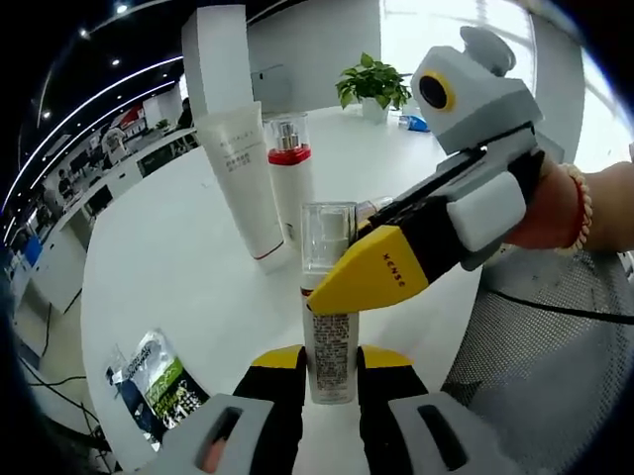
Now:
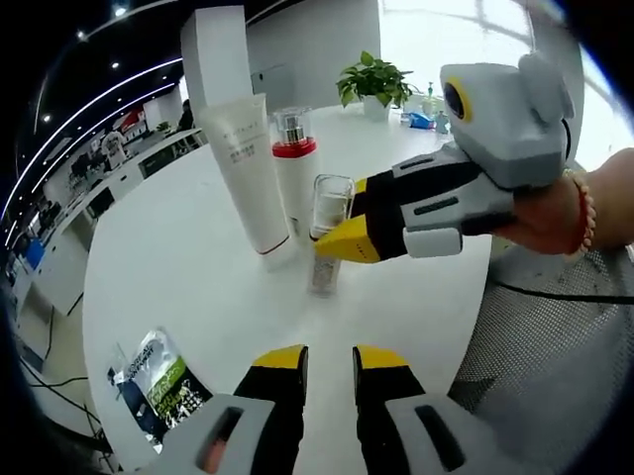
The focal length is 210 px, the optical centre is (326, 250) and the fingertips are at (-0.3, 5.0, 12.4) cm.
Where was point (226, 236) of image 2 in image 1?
[222, 237]
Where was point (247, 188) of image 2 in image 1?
[242, 196]
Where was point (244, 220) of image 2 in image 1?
[239, 226]
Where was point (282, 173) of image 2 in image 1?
[277, 180]
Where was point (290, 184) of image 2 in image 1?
[285, 191]
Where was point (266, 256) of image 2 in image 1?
[261, 261]
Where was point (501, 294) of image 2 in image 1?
[494, 301]
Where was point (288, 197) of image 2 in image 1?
[283, 204]
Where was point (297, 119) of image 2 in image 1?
[293, 126]
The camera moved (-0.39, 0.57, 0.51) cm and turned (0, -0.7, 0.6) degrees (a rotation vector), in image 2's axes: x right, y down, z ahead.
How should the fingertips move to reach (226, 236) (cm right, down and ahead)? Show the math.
Same point in image 1: (222, 237)
Lens distortion: small
Corrected for the turn = (222, 237) rotated by (0, 0.7, -0.6) degrees = (225, 238)
Shift in y = 238 - 236 = 2 px, too small to triangulate
Depth by eye ≈ 29.6 cm
Right of the camera ≈ -15.5 cm
Down from the camera ≈ -2.2 cm
Offset = (right, down, depth) - fingertips = (-15.5, -2.2, 29.6) - (-0.3, 5.0, 12.4) = (-15.2, -7.2, 17.2) cm
Is that point where the fingertips would close? no
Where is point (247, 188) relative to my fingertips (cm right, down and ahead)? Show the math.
Same point in image 1: (242, 196)
Lens distortion: small
Corrected for the turn = (242, 196) rotated by (0, 0.7, -0.6) degrees = (244, 197)
Shift in y = 197 - 188 = 9 px, too small to triangulate
Depth by eye ≈ 16.5 cm
Right of the camera ≈ -6.8 cm
Down from the camera ≈ -5.3 cm
Offset = (right, down, depth) - fingertips = (-6.8, -5.3, 16.5) - (-0.3, 5.0, 12.4) = (-6.5, -10.3, 4.1) cm
Is that point where the fingertips would close? no
